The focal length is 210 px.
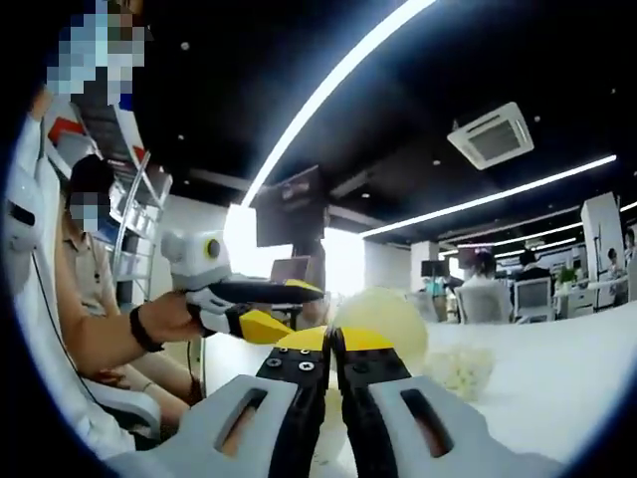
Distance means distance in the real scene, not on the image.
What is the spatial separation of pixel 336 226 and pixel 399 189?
98.42 inches

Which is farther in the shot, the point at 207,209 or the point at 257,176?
the point at 207,209

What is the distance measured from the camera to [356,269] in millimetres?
5958

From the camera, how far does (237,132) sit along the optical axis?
2656mm

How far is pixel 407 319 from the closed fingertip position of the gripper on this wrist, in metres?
0.046

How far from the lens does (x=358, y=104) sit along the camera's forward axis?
2122mm

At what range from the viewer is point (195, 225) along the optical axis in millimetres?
4404

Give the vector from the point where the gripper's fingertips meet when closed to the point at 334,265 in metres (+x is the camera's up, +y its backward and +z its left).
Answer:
(-0.823, -5.593, -0.142)

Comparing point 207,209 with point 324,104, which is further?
point 207,209

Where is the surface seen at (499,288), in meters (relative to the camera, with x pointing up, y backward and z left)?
(-0.378, -1.062, -1.163)

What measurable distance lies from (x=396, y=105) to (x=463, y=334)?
7.698ft

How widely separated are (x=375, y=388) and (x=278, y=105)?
9.085 ft

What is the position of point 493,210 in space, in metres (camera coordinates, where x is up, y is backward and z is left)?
(0.527, -3.820, -3.823)

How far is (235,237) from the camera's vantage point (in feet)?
16.181

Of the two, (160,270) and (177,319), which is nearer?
(177,319)

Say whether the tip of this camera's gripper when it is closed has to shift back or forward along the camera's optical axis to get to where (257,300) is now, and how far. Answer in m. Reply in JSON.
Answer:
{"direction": "forward", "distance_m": 0.110}

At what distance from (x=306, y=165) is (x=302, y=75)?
5.758 ft

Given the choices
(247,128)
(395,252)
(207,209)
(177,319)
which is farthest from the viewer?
(395,252)

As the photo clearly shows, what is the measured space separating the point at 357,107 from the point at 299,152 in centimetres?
128.4

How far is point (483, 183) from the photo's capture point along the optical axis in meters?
3.013

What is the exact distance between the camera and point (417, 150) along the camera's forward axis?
2720mm

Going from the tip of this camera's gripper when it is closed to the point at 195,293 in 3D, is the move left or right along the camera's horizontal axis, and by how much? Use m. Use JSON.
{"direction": "left", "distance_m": 0.163}

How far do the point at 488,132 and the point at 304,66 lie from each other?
2123 millimetres

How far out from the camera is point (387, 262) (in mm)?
6208

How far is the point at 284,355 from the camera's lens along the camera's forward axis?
0.084 metres

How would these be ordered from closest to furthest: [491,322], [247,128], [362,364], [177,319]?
[362,364] < [177,319] < [491,322] < [247,128]

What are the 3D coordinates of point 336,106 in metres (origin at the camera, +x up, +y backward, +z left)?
(1.519, -2.195, -0.091)
